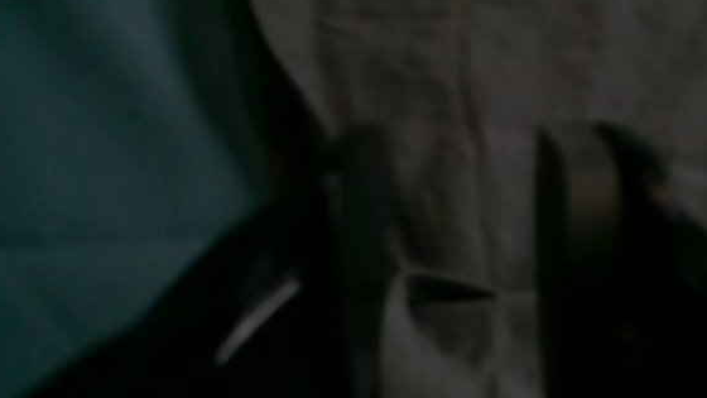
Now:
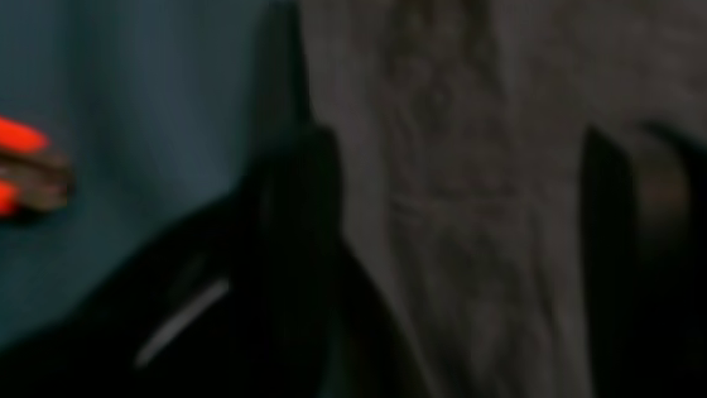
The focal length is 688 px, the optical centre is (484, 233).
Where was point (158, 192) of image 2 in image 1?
[75, 9]
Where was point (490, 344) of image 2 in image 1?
[417, 159]
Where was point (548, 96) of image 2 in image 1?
out of view
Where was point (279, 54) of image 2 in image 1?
out of view
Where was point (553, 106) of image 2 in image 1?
out of view
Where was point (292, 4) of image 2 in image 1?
out of view
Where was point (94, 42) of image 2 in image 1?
out of view
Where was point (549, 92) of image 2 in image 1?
out of view
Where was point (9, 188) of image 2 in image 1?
out of view
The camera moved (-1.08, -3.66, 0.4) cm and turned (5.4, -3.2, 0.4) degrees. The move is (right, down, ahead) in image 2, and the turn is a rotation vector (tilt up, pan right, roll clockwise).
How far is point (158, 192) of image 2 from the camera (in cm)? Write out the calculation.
In image 1: (75, 9)
Lens distortion: small
With the camera's turn undone = (75, 9) rotated by (-5.4, 3.2, -0.4) degrees = (133, 87)
Disparity in y = 87 - 192 = -105 px
Pixels from centre = 87 - 233 = -146 px
Depth = (focal length * move down - pixels from centre * move ahead) / disparity = (688 * (-3.66) - (-146) * 0.4) / (-105) = (-2518.08 - (-58.4)) / (-105) = -2459.68 / (-105) = 23.4 cm
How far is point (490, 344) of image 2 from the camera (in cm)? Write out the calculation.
In image 1: (417, 159)
Lens distortion: small
With the camera's turn undone = (417, 159) rotated by (-5.4, 3.2, -0.4) degrees = (456, 225)
Disparity in y = 225 - 344 = -119 px
Pixels from centre = 225 - 233 = -8 px
Depth = (focal length * move down - pixels from centre * move ahead) / disparity = (688 * (-3.66) - (-8) * 0.4) / (-119) = (-2518.08 - (-3.2)) / (-119) = -2514.88 / (-119) = 21.1 cm
